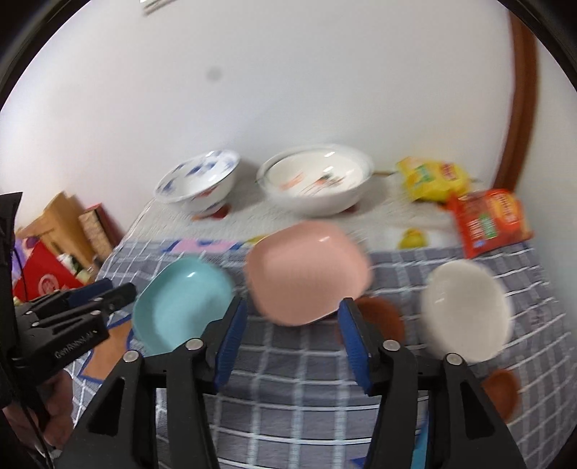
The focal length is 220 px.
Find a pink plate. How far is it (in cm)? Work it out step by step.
Position in the image: (299, 272)
Opposite edges: (252, 298), (356, 246)
Span in the image = √((356 - 252)² + (298 - 246)²) = 116 px
Actual span ≈ 14.7 cm
Depth = focal length × actual span / span in the image = 220 × 14.7 / 116 = 27.9 cm
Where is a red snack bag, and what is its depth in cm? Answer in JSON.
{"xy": [483, 215], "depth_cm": 25.9}
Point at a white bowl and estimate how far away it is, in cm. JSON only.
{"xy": [203, 178], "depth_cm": 46.8}
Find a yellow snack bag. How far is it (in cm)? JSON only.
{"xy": [431, 179], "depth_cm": 34.4}
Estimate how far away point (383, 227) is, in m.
0.339
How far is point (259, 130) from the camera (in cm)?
42.4
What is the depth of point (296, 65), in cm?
31.9
